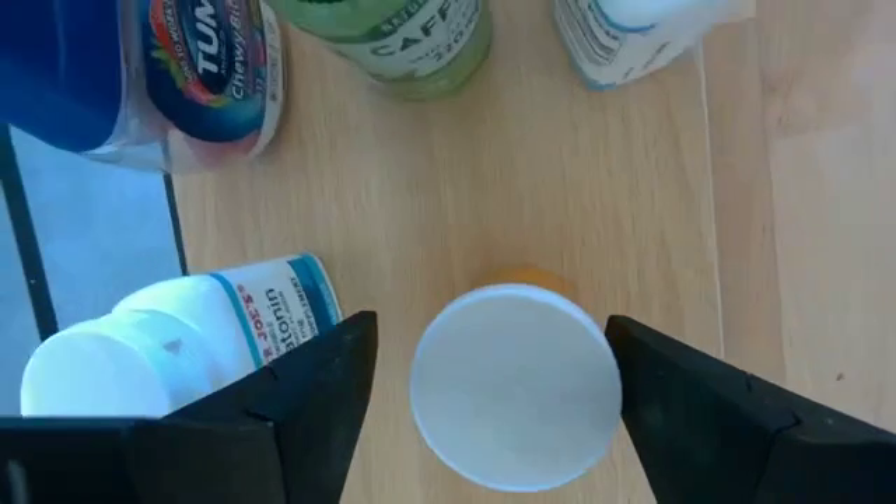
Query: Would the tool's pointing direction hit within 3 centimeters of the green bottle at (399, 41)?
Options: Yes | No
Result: No
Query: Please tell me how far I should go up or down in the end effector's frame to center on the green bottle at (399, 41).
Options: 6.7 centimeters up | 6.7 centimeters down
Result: 6.7 centimeters up
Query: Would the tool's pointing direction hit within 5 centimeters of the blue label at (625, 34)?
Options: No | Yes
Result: No
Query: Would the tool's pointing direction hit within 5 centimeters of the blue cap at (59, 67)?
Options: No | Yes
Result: No
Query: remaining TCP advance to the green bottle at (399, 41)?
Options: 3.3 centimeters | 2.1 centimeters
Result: 2.1 centimeters
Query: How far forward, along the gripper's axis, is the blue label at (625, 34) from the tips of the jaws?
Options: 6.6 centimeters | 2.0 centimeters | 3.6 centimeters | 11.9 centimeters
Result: 2.0 centimeters
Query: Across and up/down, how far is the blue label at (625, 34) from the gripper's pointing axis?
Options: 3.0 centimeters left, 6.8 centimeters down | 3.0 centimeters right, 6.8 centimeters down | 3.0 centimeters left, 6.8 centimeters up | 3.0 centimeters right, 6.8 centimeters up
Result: 3.0 centimeters right, 6.8 centimeters up
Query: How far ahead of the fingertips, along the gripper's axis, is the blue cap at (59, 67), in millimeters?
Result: 8 millimeters
